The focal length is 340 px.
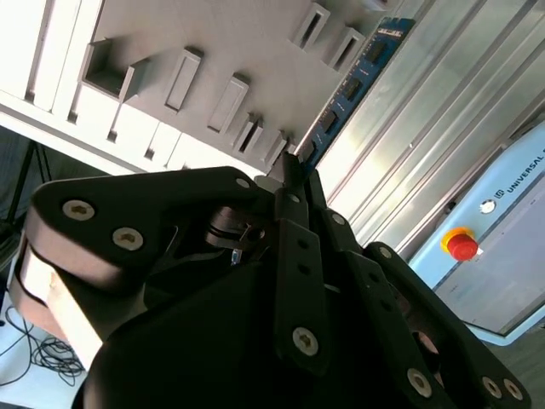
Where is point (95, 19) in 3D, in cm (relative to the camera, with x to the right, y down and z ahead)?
(-15.0, -15.6, 28.4)

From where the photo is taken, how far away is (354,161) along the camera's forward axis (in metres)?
0.365

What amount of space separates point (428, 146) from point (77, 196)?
1.174 feet

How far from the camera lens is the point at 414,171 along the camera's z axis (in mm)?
373

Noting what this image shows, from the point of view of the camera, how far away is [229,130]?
13.14 inches

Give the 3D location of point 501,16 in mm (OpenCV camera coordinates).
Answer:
(205, -165, 298)

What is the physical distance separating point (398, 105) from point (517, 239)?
221 mm

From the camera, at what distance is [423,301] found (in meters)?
0.106

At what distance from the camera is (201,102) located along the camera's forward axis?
31.9cm

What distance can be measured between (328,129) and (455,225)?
284mm

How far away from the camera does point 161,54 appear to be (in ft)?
0.972

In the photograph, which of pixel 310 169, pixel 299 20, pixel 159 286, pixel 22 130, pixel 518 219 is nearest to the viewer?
pixel 159 286

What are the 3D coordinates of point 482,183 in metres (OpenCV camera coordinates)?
(0.219, -0.019, 0.347)

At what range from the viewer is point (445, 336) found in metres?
0.097

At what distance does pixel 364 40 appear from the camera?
30.0 cm

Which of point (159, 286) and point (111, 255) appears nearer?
point (111, 255)

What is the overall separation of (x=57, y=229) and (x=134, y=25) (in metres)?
0.276

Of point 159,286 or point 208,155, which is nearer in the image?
point 159,286

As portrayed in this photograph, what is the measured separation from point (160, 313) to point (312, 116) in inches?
11.52

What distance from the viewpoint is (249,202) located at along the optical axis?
0.375 ft

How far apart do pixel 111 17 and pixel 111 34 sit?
1.4 cm

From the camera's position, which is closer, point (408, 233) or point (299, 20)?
point (299, 20)

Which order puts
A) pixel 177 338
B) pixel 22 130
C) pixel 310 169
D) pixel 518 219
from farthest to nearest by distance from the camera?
pixel 518 219 → pixel 22 130 → pixel 310 169 → pixel 177 338
